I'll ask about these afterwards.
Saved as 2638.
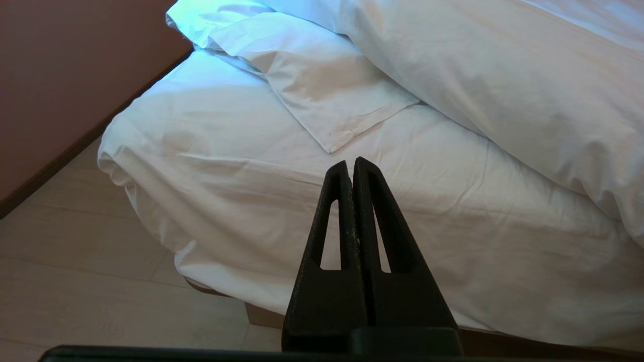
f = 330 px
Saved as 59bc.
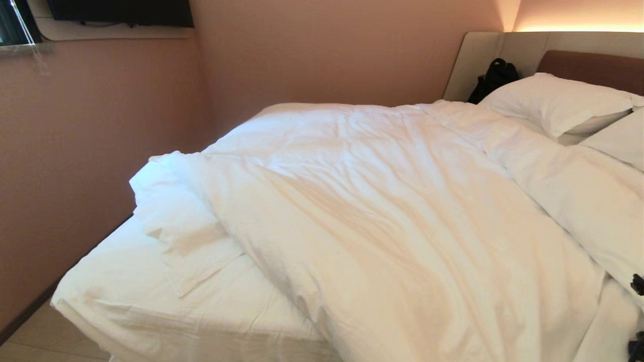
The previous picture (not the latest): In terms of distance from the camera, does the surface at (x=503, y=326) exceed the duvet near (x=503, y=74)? Yes
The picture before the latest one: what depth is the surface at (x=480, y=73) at About 399 mm.
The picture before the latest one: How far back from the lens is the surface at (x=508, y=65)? Depth: 383 mm.
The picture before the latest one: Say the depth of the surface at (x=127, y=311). That's 852 mm.
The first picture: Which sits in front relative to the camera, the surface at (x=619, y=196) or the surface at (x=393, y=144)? The surface at (x=619, y=196) is closer.
